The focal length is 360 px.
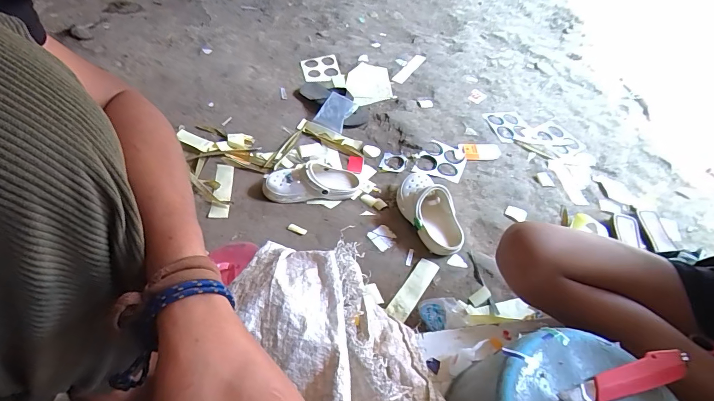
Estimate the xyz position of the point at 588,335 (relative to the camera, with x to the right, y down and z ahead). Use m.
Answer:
(0.282, 0.165, 0.445)

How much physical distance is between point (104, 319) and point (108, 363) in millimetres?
92

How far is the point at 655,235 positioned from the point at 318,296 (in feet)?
3.021

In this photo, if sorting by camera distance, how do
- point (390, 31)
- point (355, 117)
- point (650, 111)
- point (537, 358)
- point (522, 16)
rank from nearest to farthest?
1. point (537, 358)
2. point (355, 117)
3. point (650, 111)
4. point (390, 31)
5. point (522, 16)

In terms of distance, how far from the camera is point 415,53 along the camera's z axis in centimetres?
137.8

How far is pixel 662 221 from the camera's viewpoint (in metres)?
0.952

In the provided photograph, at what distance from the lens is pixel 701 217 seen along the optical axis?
971 mm

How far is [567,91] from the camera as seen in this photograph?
4.359ft

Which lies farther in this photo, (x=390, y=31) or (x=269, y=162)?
(x=390, y=31)

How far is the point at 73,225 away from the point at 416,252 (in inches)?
28.03

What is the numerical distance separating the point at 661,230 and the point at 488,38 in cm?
97.5

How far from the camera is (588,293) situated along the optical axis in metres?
0.541

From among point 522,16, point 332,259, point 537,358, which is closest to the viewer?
point 537,358

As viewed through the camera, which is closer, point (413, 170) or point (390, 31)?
point (413, 170)

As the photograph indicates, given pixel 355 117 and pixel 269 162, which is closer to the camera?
pixel 269 162

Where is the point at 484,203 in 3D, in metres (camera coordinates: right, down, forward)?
(0.331, 0.007, 0.949)

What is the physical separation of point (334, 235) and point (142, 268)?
62.0 cm

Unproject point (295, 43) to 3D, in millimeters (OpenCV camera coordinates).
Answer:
(-233, -601, 1393)

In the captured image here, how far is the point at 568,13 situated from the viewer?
1750 mm

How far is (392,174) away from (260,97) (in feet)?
1.669

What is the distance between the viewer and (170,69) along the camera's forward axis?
3.980 ft

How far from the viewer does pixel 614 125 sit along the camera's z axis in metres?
1.202

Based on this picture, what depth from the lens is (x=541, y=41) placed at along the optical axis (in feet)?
5.204
